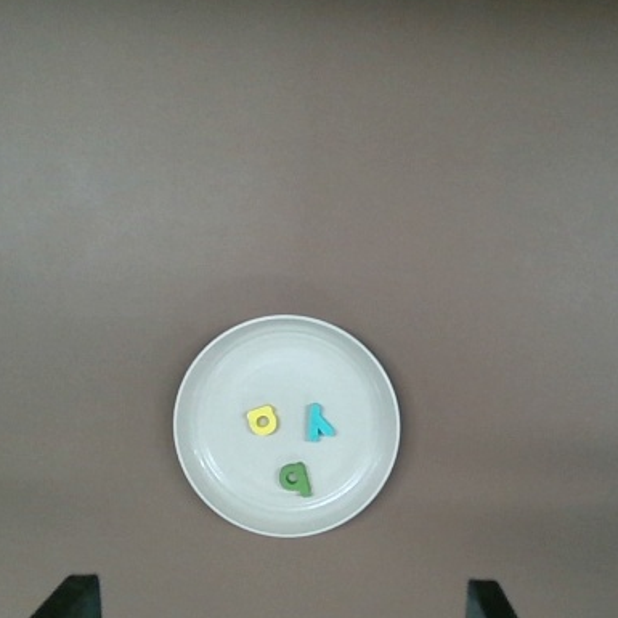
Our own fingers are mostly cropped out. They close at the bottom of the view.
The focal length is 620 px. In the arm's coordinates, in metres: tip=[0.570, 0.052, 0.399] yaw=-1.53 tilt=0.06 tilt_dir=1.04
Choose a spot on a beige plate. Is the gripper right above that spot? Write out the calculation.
Beige plate: pixel (222, 459)
Where the gripper would land: (334, 395)
Gap right in the image ≈ -0.103 m
Gap up in the image ≈ -0.059 m
Image right, in the arm's axes = (cos(yaw), sin(yaw)) = (cos(-1.53), sin(-1.53)) = (0.041, -0.999)
Image up, in the arm's axes = (-sin(yaw), cos(yaw)) = (0.999, 0.041)
Move = gap right · image right + gap up · image up = -0.103 · (0.041, -0.999) + (-0.059) · (0.999, 0.041) = (-0.063, 0.100) m
Target = tip + move = (0.570, 0.052) + (-0.063, 0.100) = (0.507, 0.152) m
Distance to move = √((-0.063)² + 0.100²) = 0.118 m
Lined up (within 0.02 m)? 0.118 ≥ 0.02, so no
